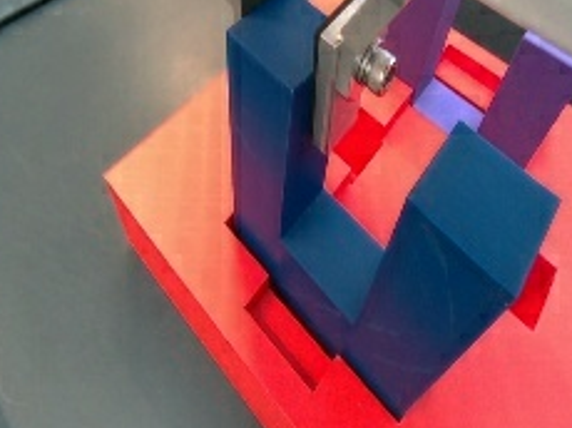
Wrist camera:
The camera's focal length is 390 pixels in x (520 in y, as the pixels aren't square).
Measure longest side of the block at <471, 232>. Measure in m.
0.09 m
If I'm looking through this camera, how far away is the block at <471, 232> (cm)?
10 cm
